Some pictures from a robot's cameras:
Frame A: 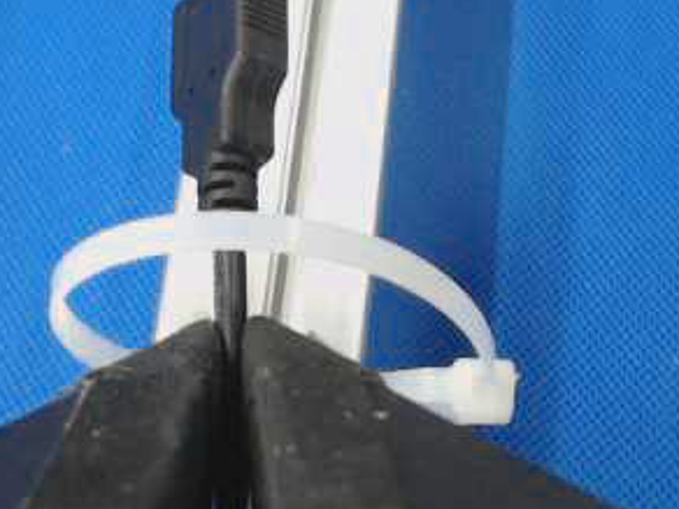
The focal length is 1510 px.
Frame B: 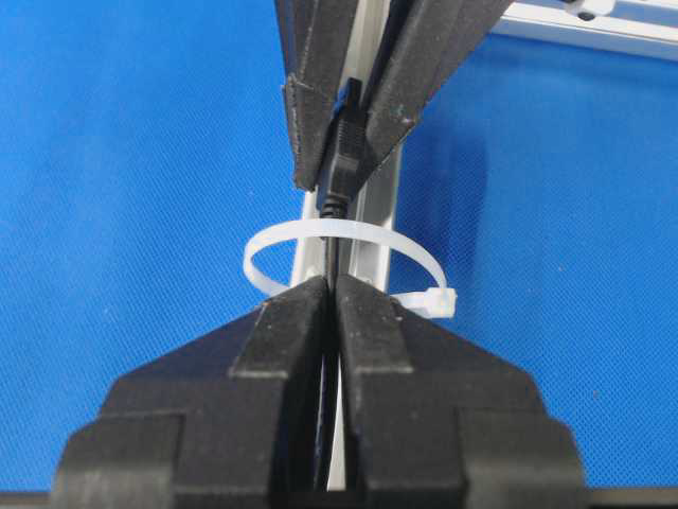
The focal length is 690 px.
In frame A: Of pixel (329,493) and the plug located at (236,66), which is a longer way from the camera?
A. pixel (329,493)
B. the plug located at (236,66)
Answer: B
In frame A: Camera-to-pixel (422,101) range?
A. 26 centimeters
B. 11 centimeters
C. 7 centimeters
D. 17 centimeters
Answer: A
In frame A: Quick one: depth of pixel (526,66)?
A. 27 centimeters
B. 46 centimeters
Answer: A
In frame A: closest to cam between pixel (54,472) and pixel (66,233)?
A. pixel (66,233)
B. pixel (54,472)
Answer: B
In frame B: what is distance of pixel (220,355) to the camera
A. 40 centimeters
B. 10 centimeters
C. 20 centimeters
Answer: B
